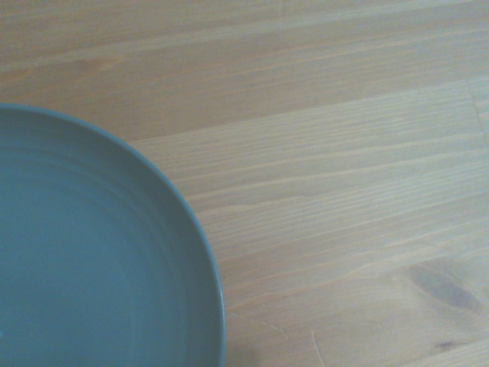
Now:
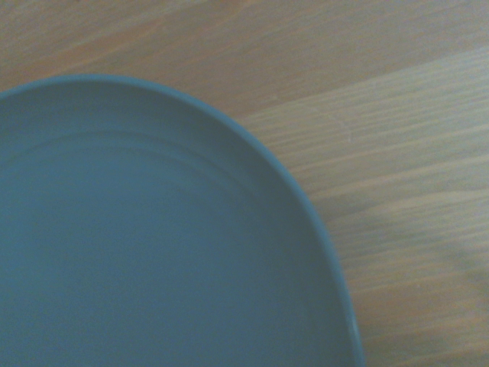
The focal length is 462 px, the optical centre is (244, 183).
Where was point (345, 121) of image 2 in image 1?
[173, 157]
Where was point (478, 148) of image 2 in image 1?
[252, 179]
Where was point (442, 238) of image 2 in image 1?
[232, 233]
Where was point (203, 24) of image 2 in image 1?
[67, 78]
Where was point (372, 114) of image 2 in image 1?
[190, 154]
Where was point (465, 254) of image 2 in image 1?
[245, 243]
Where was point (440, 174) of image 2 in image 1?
[231, 194]
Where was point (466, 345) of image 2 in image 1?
[245, 300]
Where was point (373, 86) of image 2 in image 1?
[191, 135]
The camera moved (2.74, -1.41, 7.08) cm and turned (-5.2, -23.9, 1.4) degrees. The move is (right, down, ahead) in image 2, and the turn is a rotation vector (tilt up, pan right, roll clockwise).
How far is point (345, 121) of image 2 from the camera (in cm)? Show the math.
Match in image 1: (173, 157)
Lens distortion: small
Without the rotation = (173, 157) rotated by (5.2, 23.9, -1.4) degrees = (368, 112)
Shift in x = 368 - 345 = 23 px
Pixels from centre = 368 - 244 = 124 px
Depth = (focal length * move right - pixels from centre * move ahead) / shift = (462 * 2.74 - 124 * 7.08) / 23 = (1265.88 - 877.92) / 23 = 387.96 / 23 = 16.9 cm
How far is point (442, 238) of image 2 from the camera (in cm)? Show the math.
Match in image 1: (232, 233)
Lens distortion: small
Without the rotation = (232, 233) rotated by (5.2, 23.9, -1.4) degrees = (435, 190)
Shift in y = 190 - 238 = -48 px
Pixels from centre = 190 - 183 = 7 px
Depth = (focal length * move down - pixels from centre * move ahead) / shift = (462 * (-1.41) - 7 * 7.08) / (-48) = (-651.42 - 49.56) / (-48) = -700.98 / (-48) = 14.6 cm
